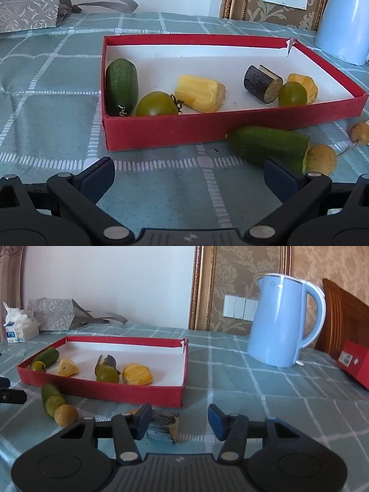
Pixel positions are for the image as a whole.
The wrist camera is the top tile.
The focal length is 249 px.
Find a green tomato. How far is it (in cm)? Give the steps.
Position in the image: (156, 104)
Opposite edges: (137, 104), (174, 103)
Size in pixels = √((174 - 137)² + (104 - 103)²) = 37 px
Actual size ≈ 3.0 cm
Distance from the camera = focal length · actual size / size in pixels = 249 · 3.0 / 37 = 20.2 cm
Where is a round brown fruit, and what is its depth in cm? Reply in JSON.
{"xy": [320, 160], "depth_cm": 18.0}
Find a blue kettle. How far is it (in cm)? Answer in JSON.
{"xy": [355, 12], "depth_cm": 46.0}
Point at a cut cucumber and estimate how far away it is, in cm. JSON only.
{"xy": [269, 145], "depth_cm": 18.1}
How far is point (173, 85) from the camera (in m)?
0.28
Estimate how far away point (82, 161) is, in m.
0.17
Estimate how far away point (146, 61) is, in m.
0.33
